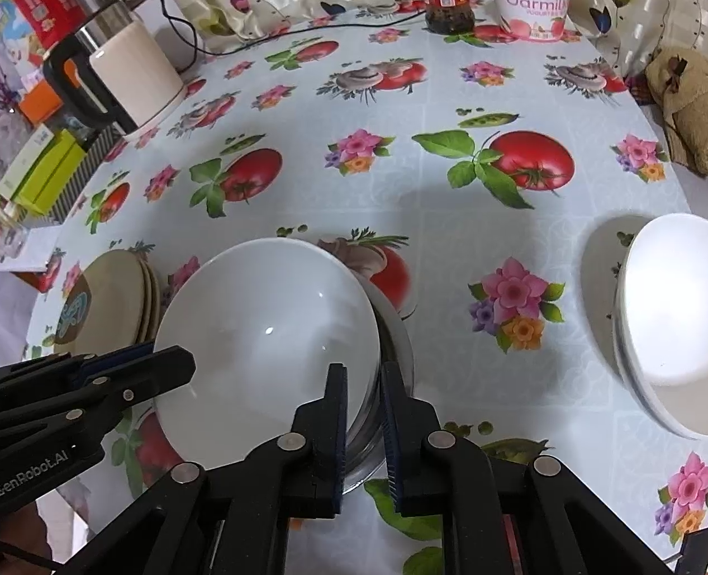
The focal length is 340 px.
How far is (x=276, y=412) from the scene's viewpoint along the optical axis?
0.16 m

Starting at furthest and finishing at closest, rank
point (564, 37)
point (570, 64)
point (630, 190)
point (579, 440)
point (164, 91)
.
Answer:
point (164, 91), point (564, 37), point (570, 64), point (630, 190), point (579, 440)

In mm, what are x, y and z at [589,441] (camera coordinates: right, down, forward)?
(123, 81, 137)

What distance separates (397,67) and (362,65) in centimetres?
4.7

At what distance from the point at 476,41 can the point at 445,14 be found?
0.172 feet

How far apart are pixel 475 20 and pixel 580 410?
0.48 m

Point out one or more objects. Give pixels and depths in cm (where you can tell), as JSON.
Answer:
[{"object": "kettle", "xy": [134, 67], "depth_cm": 36.4}, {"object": "large white bowl", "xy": [268, 334], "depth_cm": 17.4}, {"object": "small patterned plate", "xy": [104, 305], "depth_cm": 25.5}, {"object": "steel bowl", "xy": [391, 346]}, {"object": "yogurt tub", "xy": [531, 2]}]

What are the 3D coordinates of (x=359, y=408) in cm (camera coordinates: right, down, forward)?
(0.2, 4.5, 12.1)

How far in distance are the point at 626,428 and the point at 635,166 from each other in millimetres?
197

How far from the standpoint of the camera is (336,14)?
453mm

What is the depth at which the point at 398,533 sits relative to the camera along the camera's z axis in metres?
0.14

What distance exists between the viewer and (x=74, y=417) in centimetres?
7.9

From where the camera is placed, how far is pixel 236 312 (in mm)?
170

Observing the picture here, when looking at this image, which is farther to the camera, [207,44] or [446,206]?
[207,44]

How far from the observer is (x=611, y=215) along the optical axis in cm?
18.4

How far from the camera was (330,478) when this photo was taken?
2.75 inches

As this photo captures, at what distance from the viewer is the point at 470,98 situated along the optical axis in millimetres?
268

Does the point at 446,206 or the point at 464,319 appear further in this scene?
the point at 446,206
